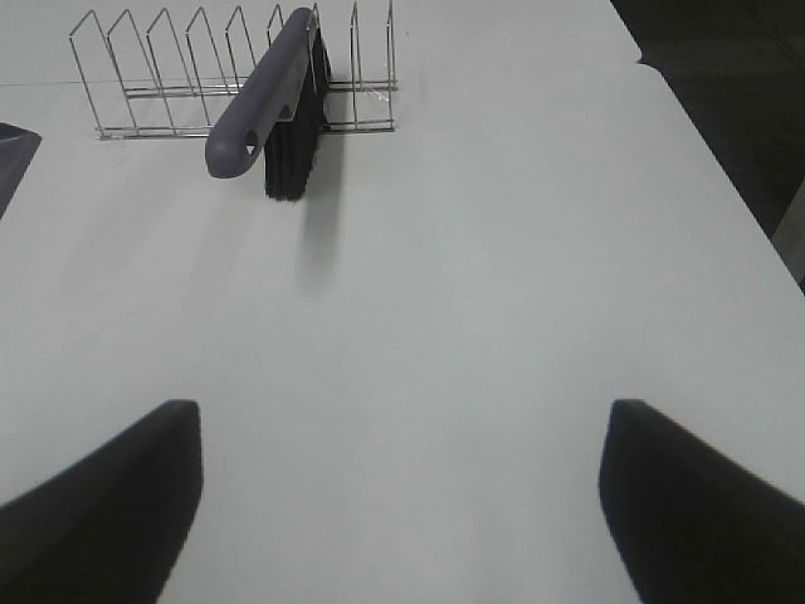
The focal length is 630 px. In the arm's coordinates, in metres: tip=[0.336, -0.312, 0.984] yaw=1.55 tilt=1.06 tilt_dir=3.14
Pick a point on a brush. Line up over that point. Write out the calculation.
Brush: at (271, 95)
Spot straight below the gripper: below the image
Gap right in the image ≈ -0.091 m
Gap up in the image ≈ 0.328 m
Image right, in the arm's axes = (cos(yaw), sin(yaw)) = (cos(1.55), sin(1.55)) = (0.021, 1.000)
Image up, in the arm's axes = (-sin(yaw), cos(yaw)) = (-1.000, 0.021)
Move = gap right · image right + gap up · image up = -0.091 · (0.021, 1.000) + 0.328 · (-1.000, 0.021) = (-0.330, -0.084) m
New position = tip + move = (0.336, -0.312) + (-0.330, -0.084) = (0.006, -0.396) m
Length of the move = √((-0.330)² + (-0.084)²) = 0.341 m
Lined up before the move (within 0.02 m)? 0.341 ≥ 0.02, so no
